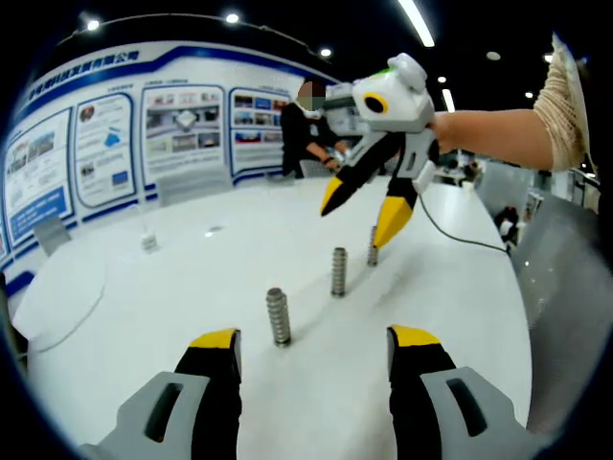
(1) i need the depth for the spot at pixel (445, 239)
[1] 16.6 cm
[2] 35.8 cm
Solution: [2]
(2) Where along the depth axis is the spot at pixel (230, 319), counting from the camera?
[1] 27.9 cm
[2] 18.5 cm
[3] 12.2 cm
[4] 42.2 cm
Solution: [2]
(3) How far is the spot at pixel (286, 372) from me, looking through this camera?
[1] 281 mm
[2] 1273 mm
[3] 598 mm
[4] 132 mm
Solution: [4]
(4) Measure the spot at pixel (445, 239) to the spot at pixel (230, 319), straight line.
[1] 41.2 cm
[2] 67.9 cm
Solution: [1]
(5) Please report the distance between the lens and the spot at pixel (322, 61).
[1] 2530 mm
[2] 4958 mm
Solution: [1]
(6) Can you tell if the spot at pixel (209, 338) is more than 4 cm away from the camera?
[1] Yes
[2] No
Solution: [1]
